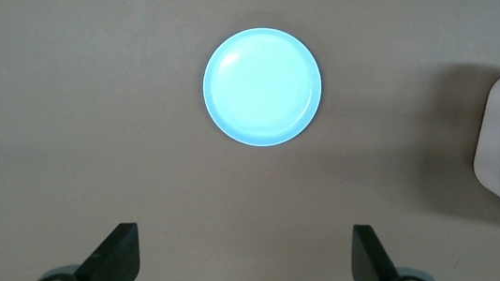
How much further along its pointing direction must the tool tip go to reach the level of the light blue plate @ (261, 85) in centimetres? Tell me briefly. Answer: 42.7 centimetres ahead.
Relative to the claw's center line in the wrist camera, how far up or down is the light blue plate in centimetres? Tell me briefly. Answer: About 6.1 centimetres up.
